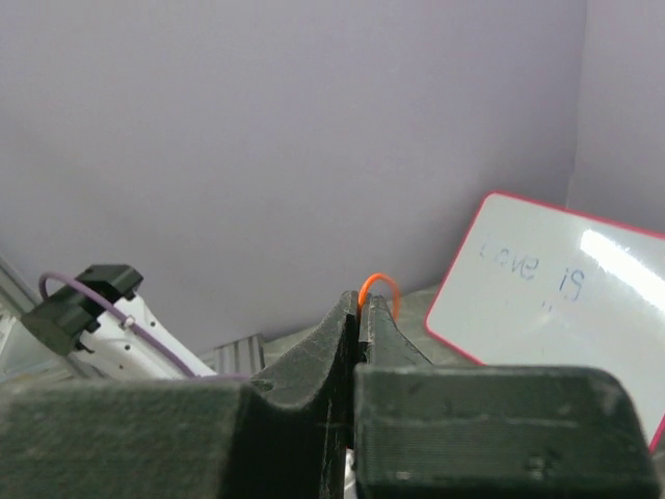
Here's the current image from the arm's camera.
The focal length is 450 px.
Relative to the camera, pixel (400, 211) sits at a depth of 0.851 m.
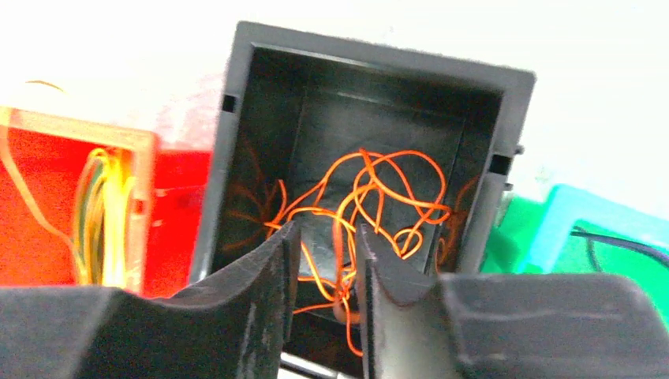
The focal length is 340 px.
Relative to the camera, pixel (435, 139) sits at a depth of 0.202 m.
